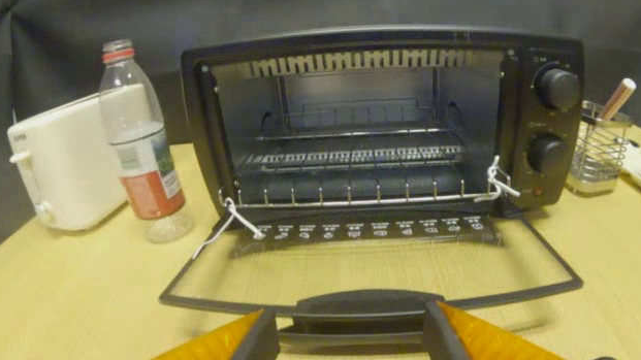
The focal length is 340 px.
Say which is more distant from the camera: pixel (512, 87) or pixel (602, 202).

pixel (602, 202)

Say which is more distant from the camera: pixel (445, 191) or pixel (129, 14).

pixel (129, 14)

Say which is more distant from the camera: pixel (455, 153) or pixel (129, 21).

pixel (129, 21)

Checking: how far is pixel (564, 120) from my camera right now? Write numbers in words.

twenty-three centimetres

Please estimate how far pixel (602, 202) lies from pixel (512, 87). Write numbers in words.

twenty-two centimetres

